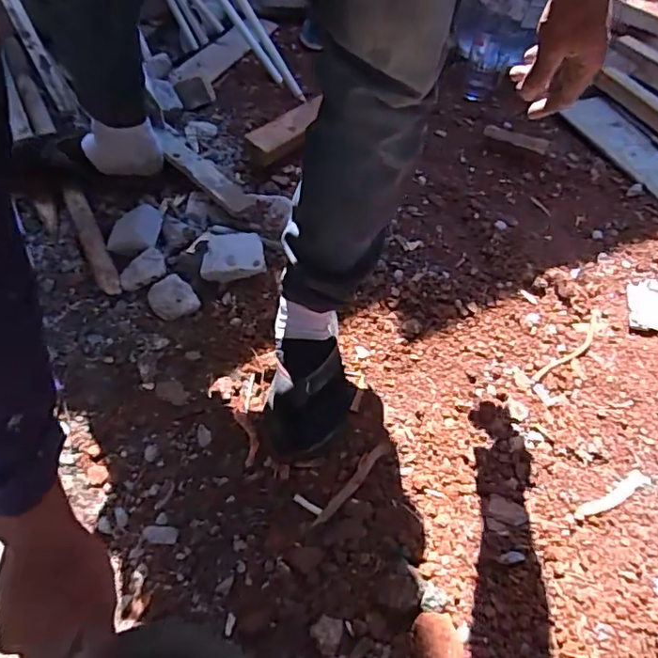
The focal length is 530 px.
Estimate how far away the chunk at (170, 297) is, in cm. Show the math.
Edges: (166, 276), (191, 314)
Physical size ≈ 7.7 cm
Apparent size = √((191 − 166)² + (314 − 276)²) = 45 px
Distance = focal length × physical size / apparent size = 530 × 7.7 / 45 = 90.7 cm
